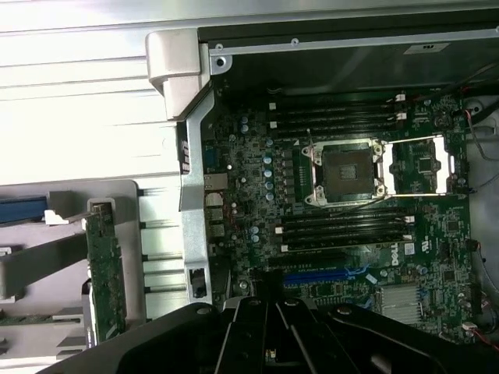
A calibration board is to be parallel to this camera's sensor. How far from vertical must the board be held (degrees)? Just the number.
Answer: 89
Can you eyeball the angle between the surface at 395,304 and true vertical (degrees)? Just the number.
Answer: 88
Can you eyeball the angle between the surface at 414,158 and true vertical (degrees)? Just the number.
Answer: 89
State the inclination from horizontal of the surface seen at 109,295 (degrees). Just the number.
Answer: 88
